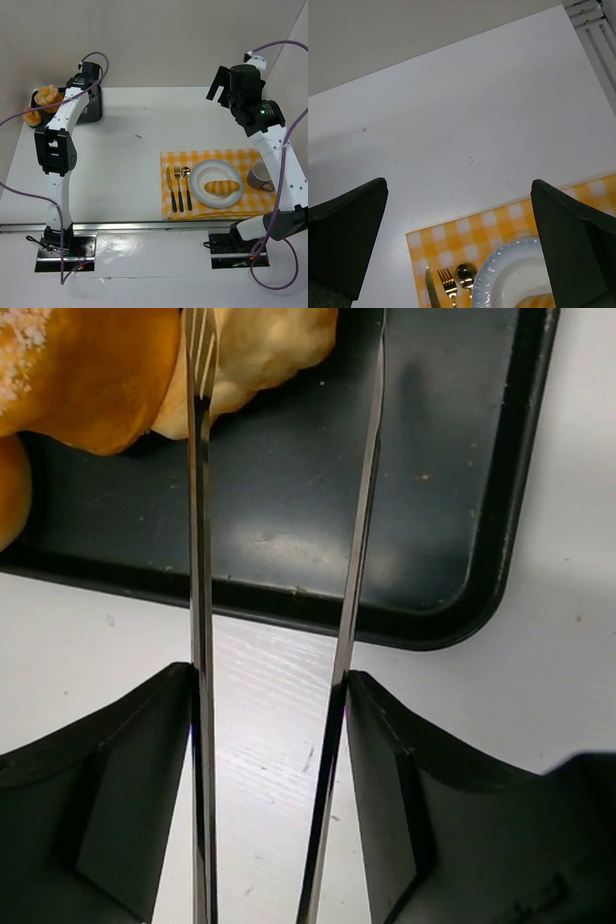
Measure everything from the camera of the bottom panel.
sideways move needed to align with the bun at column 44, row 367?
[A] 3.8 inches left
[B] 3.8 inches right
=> [A]
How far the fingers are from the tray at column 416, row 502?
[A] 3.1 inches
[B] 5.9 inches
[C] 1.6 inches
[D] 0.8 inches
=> [B]
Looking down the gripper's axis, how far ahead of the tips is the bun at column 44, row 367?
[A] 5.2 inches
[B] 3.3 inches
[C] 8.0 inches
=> [A]
